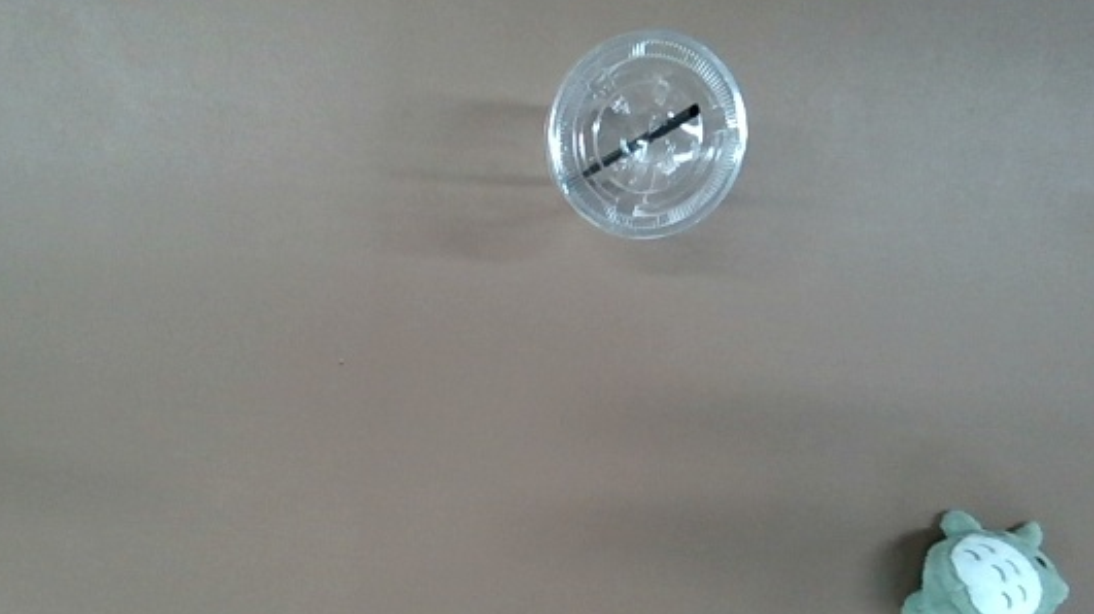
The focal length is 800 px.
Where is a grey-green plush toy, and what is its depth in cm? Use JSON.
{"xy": [994, 588], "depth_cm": 53.5}
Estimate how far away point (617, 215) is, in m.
0.41
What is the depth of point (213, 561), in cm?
59.0
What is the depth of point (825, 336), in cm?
56.0
